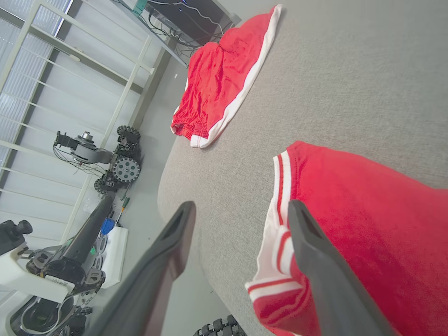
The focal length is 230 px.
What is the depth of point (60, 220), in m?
2.18
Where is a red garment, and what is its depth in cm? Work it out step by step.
Position in the image: (226, 63)
Opposite edges: (186, 136), (250, 18)
Span in the image = √((250 - 186)² + (136 - 18)²) = 134 px
True span ≈ 22.9 cm
Distance from the camera = focal length × true span / span in the image = 230 × 22.9 / 134 = 39.3 cm
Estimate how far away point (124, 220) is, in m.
1.75
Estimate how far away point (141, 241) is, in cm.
142.5
